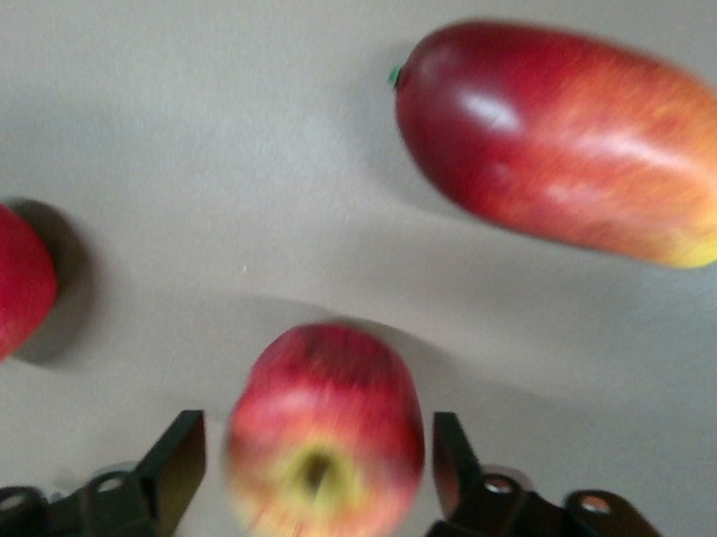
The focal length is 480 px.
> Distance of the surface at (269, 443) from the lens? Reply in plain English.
I'd estimate 13.1 cm.
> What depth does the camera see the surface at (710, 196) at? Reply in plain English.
Its depth is about 14.5 cm.
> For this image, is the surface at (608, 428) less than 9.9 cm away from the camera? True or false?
false
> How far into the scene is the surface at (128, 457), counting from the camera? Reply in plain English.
23.4 cm.
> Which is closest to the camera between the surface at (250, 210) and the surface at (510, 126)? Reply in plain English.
Closer: the surface at (510, 126)
